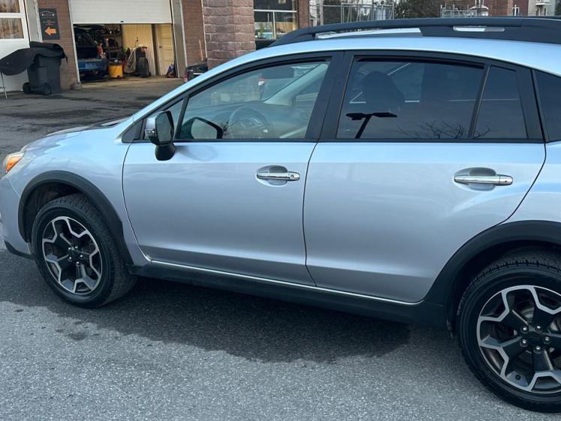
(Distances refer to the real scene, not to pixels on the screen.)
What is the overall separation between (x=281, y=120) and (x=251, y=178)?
14.7 inches

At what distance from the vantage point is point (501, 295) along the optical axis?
9.88ft

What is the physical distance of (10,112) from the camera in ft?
51.2

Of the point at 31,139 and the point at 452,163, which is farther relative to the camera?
the point at 31,139

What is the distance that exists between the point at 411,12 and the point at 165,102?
43575 millimetres

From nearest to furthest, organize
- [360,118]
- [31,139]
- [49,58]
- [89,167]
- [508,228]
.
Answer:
[508,228]
[360,118]
[89,167]
[31,139]
[49,58]

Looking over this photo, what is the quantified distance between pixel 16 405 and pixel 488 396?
2282 mm

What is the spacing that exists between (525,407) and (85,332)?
2.59m

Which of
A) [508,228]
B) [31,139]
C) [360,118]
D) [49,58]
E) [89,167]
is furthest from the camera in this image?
[49,58]

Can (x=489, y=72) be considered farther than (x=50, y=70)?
No

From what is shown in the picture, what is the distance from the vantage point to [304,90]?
12.2 ft

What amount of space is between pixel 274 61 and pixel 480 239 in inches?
61.7

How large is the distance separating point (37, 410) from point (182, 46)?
2173cm

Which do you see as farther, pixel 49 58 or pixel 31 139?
pixel 49 58

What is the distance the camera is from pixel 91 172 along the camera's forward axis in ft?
14.1

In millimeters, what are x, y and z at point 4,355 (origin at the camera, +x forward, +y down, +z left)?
(3981, 809, 1524)

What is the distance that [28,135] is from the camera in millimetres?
12229

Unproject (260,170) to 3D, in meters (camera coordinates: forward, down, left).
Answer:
(3.63, -0.21, 0.10)

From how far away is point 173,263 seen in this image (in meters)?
4.14

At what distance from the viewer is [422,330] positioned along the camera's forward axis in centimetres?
402

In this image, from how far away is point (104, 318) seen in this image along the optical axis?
4.42 metres

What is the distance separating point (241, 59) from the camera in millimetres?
3947

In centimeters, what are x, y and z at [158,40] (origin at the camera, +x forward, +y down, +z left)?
(2553, -621, 440)
